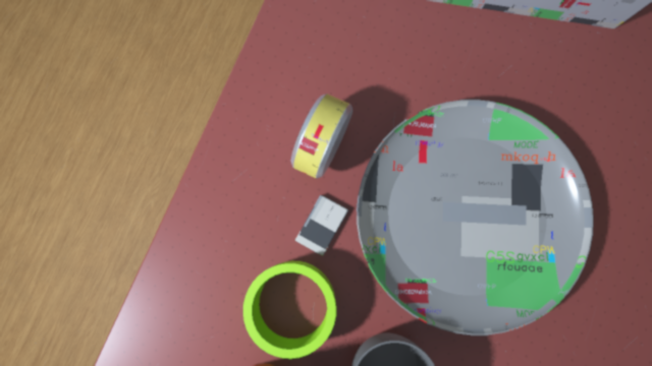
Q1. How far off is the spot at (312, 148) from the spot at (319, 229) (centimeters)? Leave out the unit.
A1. 10.3

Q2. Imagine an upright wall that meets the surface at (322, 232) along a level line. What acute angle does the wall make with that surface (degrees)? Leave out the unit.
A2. 90

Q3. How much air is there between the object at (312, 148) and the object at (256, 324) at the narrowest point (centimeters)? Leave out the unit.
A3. 9.0

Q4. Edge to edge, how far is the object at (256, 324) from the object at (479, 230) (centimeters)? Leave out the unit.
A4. 4.5

